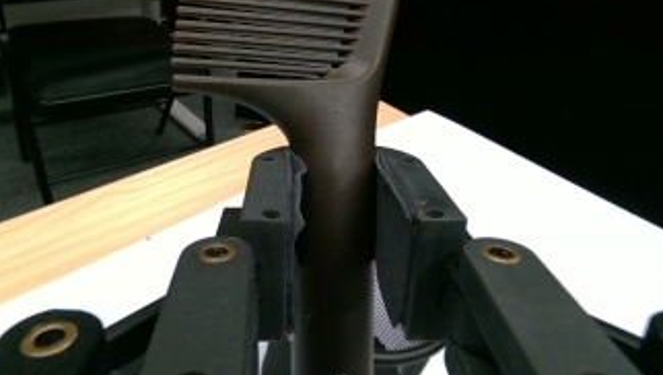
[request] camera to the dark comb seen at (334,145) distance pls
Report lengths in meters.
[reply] 0.098 meters
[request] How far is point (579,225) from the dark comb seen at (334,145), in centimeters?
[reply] 42.6 centimeters
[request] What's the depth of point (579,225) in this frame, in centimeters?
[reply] 44.8 centimeters
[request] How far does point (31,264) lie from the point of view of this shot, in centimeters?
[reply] 30.7 centimeters
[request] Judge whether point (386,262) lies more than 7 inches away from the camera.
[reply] no
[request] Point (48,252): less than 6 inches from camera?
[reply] no
